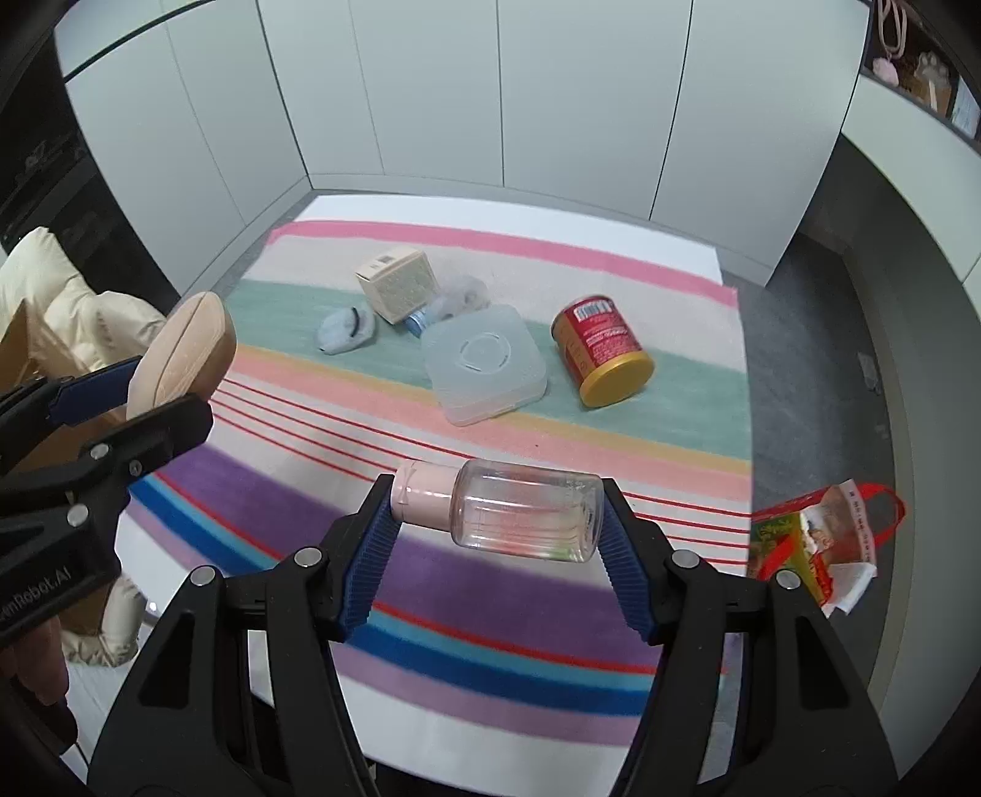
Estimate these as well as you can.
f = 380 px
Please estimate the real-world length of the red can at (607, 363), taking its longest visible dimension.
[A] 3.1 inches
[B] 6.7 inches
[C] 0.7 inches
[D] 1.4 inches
A
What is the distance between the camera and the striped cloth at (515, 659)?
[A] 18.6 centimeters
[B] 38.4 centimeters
A
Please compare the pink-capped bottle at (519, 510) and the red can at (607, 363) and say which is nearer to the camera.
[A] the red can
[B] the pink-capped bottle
B
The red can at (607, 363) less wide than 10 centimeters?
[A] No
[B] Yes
B
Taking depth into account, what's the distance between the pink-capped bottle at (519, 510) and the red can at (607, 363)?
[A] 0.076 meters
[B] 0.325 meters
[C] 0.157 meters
C
